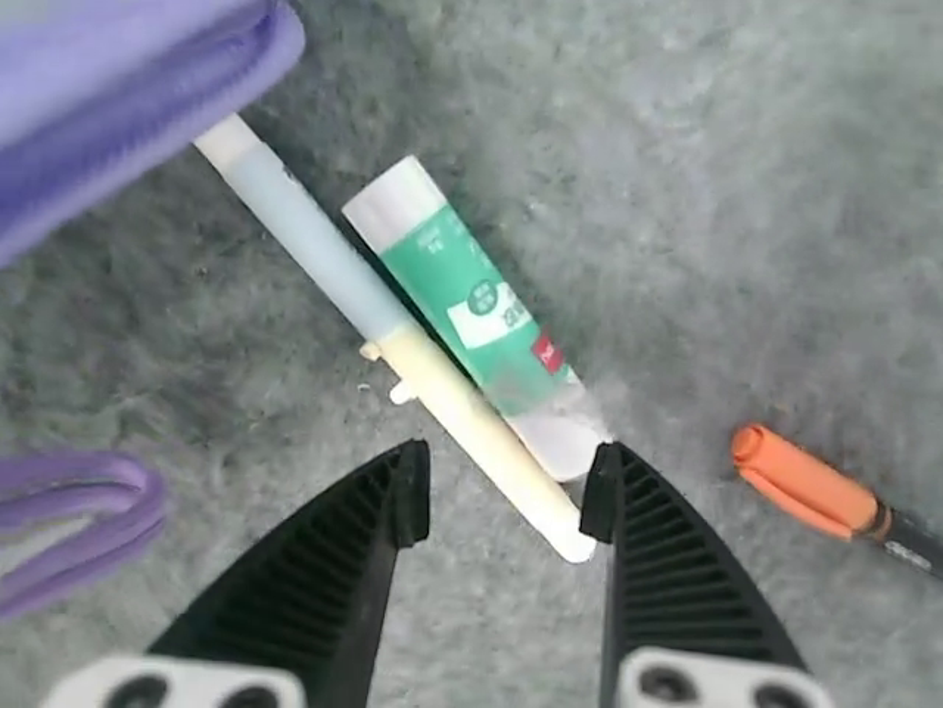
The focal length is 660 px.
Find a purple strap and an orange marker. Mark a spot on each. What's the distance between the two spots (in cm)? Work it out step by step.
Purple strap: at (112, 533), depth ~ 16.9 cm
Orange marker: at (803, 480), depth ~ 17.3 cm
Difference across the image ~ 17.7 cm
Depth difference = 17.3 - 16.9 = 0.4 cm
Total distance = sqrt(difference across the image**2 + depth difference**2) = sqrt(17.7**2 + 0.4**2) = 17.7 cm
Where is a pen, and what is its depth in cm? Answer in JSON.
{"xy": [367, 316], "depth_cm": 15.6}
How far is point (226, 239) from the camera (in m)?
0.157
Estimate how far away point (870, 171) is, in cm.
16.6
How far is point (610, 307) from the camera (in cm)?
16.9
